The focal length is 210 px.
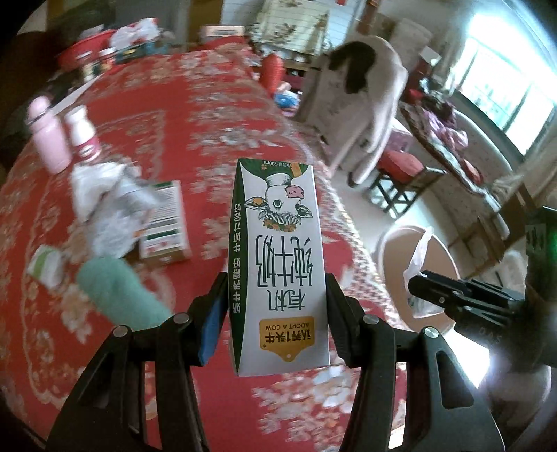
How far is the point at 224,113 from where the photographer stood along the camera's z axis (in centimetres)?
42.4

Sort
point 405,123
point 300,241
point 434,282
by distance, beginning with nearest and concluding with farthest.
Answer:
point 300,241
point 434,282
point 405,123

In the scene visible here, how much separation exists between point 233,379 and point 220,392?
20 millimetres

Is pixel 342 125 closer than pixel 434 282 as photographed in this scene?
No

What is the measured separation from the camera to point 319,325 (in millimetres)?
97

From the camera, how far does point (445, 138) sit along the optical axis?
5.634 feet

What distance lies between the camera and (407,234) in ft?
1.405

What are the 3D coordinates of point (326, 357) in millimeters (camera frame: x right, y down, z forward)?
(26, 66, 91)

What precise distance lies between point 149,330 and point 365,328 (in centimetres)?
8.8

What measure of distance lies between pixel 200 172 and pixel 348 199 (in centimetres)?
131.1

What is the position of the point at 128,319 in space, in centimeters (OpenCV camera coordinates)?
(-13.3, 8.3, 14.8)

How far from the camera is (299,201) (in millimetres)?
118

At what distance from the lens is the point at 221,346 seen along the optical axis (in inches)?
7.39

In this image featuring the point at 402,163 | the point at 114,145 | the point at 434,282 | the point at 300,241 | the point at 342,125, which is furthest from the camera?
the point at 402,163

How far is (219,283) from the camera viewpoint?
0.104m

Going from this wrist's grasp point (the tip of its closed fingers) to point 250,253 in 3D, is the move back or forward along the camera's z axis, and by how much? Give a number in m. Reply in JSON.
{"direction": "back", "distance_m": 0.028}

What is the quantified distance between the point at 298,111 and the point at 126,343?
1203 millimetres

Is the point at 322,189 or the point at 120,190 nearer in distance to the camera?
the point at 120,190

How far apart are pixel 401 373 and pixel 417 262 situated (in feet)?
0.505

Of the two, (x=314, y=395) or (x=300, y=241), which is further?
(x=314, y=395)

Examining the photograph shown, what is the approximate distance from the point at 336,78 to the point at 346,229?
80.3 centimetres

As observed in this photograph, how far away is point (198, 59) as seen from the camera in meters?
0.536

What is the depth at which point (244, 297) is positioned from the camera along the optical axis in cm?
9.6

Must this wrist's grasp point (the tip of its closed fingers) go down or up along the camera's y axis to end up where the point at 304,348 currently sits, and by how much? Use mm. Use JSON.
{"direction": "down", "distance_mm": 24}

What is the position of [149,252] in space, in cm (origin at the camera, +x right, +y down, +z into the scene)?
(-13.3, 2.7, 19.8)

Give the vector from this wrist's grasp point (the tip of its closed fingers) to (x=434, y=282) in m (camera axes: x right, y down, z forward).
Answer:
(0.137, 0.013, 0.012)

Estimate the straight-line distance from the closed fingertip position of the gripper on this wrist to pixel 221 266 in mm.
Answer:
123
